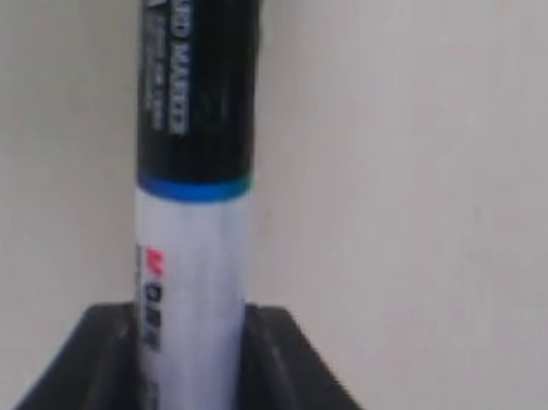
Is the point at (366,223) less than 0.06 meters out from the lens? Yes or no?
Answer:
No.
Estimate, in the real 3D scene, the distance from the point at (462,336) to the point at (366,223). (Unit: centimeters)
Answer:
2.8 centimeters.
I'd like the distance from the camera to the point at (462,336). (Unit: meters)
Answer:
0.162 meters.
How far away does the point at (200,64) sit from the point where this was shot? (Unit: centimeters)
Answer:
9.2 centimeters.
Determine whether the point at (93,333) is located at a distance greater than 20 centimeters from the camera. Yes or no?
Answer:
No.
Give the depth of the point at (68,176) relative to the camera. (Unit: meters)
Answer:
0.147 meters.
